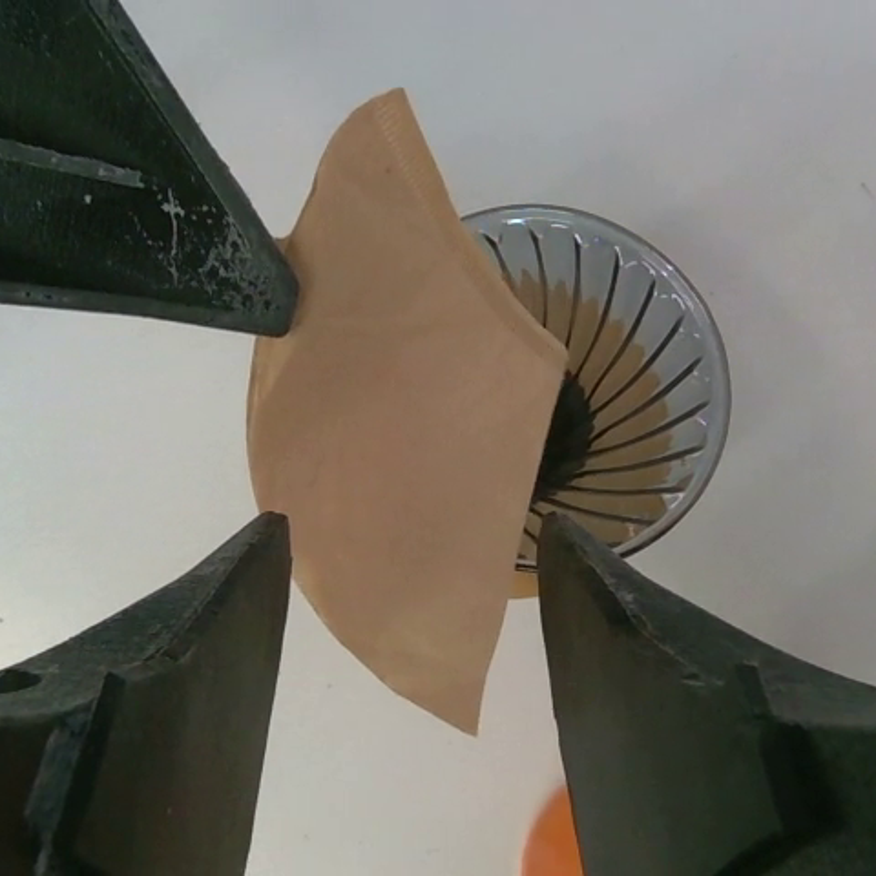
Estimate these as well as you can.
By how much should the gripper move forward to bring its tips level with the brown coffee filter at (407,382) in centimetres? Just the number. 2.9
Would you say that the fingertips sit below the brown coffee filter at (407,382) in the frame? yes
